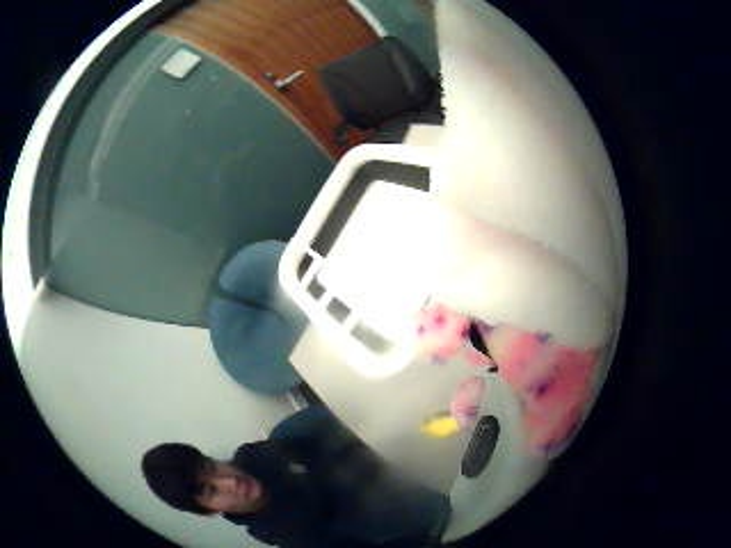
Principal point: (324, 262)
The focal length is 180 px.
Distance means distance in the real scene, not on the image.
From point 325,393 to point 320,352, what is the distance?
111 mm

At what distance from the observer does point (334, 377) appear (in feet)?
1.264

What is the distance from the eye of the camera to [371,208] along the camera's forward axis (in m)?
0.416

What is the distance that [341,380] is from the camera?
0.375m

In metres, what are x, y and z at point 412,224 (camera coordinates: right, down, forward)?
(0.185, -0.079, 0.347)

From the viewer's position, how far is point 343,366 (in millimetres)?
381

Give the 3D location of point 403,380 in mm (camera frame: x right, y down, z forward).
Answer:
(162, 245, 304)

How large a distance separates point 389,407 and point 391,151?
0.545 metres

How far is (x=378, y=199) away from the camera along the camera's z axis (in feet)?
1.350

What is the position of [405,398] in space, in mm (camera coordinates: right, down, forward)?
(168, 285, 288)

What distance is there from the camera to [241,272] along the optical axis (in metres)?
1.018

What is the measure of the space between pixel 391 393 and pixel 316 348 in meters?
0.215

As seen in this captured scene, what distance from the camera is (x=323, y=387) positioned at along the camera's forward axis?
1.296 feet

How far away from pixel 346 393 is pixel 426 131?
29.41 inches

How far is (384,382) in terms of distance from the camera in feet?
1.055

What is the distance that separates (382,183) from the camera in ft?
1.357
